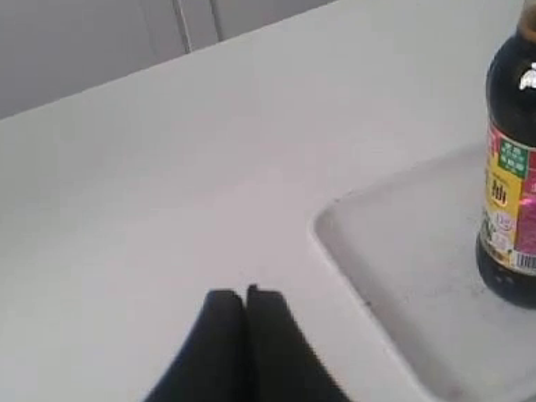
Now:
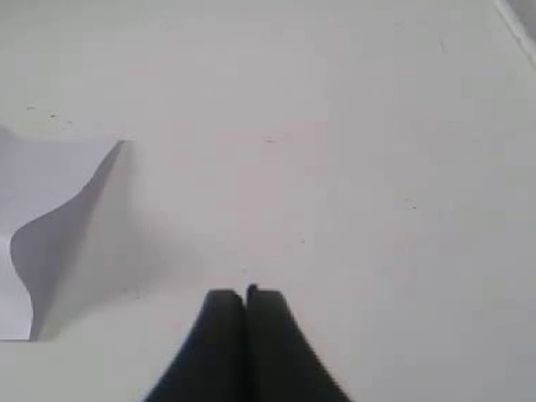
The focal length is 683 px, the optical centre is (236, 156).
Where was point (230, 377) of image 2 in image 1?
on the gripper
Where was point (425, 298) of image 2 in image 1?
out of view
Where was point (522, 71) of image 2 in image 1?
[342, 304]
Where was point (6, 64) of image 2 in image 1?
out of view
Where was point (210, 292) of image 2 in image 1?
on the gripper
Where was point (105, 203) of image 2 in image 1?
out of view
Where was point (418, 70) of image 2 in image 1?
hidden
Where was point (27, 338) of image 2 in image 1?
out of view
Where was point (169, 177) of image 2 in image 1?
out of view
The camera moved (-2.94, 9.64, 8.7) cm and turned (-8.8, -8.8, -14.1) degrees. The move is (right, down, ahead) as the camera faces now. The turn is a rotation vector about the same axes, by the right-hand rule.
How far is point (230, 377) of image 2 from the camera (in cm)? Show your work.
In image 1: it moves with the camera, so can't triangulate
Estimated depth: about 8.7 cm
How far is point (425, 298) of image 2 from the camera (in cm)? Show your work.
In image 1: out of view, so can't triangulate
Estimated depth: about 26.9 cm
